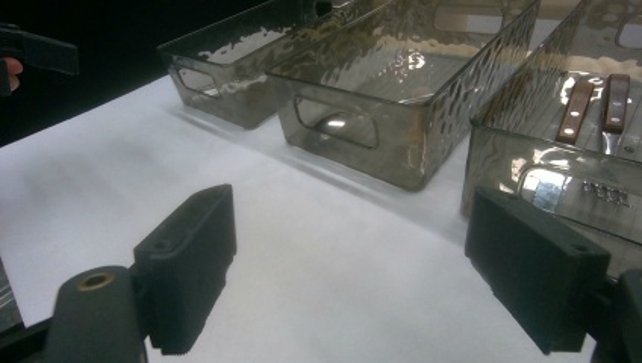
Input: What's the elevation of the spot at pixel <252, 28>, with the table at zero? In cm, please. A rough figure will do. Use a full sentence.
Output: Relative to the table, the height of the spot at pixel <252, 28> is 5 cm.
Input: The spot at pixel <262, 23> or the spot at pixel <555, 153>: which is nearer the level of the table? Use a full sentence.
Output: The one that's lower is the spot at pixel <262, 23>.
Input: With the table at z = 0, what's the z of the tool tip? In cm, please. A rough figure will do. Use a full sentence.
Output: The fingertips are 11 cm off the table.
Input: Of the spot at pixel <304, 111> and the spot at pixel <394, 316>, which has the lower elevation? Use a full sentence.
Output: Of the spot at pixel <304, 111> and the spot at pixel <394, 316>, the spot at pixel <394, 316> is lower.
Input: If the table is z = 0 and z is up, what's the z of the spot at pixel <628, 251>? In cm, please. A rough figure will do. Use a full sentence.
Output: The spot at pixel <628, 251> is 3 cm above the table.
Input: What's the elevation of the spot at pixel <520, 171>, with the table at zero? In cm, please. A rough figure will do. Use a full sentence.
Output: Measured up from the table, the spot at pixel <520, 171> is at 5 cm.
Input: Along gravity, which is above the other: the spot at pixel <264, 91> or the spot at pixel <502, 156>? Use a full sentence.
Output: The one that's higher is the spot at pixel <502, 156>.
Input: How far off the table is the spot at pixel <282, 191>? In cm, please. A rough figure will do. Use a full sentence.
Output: Relative to the table, the height of the spot at pixel <282, 191> is 0 cm.
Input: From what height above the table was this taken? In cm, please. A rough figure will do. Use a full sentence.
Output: The lens's height over the table is 19 cm.
